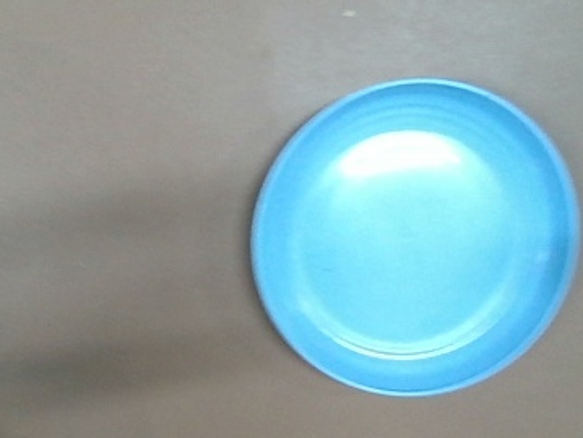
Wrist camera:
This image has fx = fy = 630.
camera depth of the flat light-blue plate located at (414, 236) (meters) = 0.405
camera depth of point (95, 383) (meters) = 0.415
camera depth of point (85, 101) (meters) = 0.391
camera depth of point (242, 117) (meters) = 0.397
camera depth of point (15, 412) (meters) = 0.415
camera depth of point (356, 334) (meters) = 0.411
dist point (356, 334) to the flat light-blue plate located at (414, 236) (meters) = 0.074
